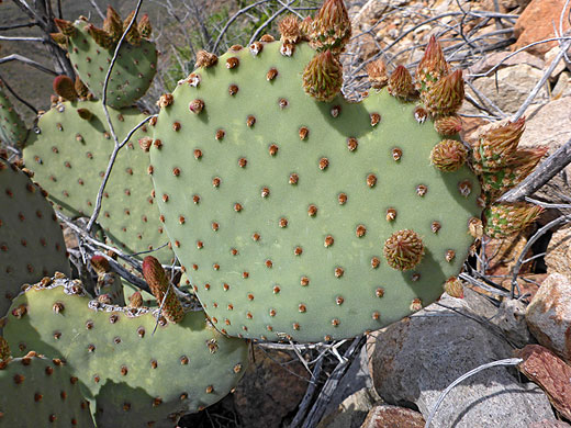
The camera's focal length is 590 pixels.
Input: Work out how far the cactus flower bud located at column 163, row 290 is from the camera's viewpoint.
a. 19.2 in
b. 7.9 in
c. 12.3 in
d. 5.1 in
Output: c.
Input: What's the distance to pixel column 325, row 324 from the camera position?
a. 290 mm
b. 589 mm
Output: a.
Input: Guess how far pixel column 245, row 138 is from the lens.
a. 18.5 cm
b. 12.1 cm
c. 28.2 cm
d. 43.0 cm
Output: c.
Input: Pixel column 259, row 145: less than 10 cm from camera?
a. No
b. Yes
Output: a.
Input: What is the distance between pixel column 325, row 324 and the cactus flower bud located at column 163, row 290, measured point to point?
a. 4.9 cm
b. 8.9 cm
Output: b.
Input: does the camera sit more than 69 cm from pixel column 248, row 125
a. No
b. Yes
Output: a.
